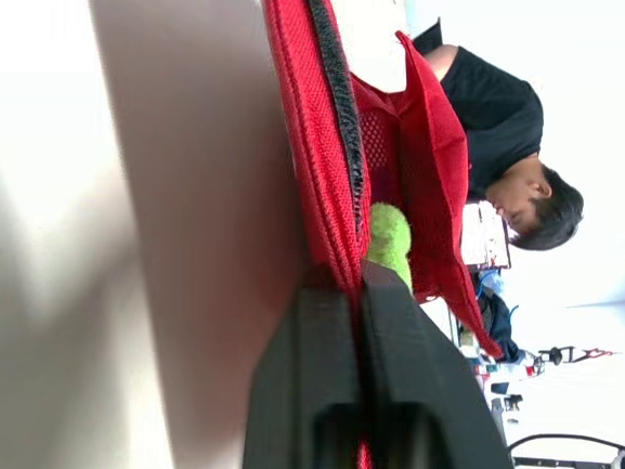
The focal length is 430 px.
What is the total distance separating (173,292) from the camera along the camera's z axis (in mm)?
107

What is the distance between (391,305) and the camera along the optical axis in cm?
7.1

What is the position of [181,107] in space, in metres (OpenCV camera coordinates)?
(-0.039, -0.037, 0.124)

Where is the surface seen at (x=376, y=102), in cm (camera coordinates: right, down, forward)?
(2.9, -6.0, 19.5)

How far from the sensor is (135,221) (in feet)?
0.327

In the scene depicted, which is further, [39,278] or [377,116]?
[377,116]

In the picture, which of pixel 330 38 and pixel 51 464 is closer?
pixel 51 464

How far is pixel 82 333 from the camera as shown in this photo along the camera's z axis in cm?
8.3

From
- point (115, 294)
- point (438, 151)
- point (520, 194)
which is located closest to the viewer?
point (115, 294)

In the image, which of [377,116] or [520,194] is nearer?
[377,116]

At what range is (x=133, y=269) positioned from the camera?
9.6 centimetres

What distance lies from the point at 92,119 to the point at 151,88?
25 mm

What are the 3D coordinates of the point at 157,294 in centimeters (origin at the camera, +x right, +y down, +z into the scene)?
(-3.8, 1.5, 10.2)

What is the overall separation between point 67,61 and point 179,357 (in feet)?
0.240

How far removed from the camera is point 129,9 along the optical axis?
4.31 inches

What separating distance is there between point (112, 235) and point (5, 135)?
0.028 m

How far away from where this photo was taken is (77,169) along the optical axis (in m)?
0.088

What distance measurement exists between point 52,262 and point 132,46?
62mm

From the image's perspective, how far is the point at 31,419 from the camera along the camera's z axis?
73 millimetres

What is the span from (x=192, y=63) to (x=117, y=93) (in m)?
0.039

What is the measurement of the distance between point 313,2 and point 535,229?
1.203 meters

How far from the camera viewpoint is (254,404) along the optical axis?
6.2 centimetres

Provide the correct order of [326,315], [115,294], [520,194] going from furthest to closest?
1. [520,194]
2. [115,294]
3. [326,315]
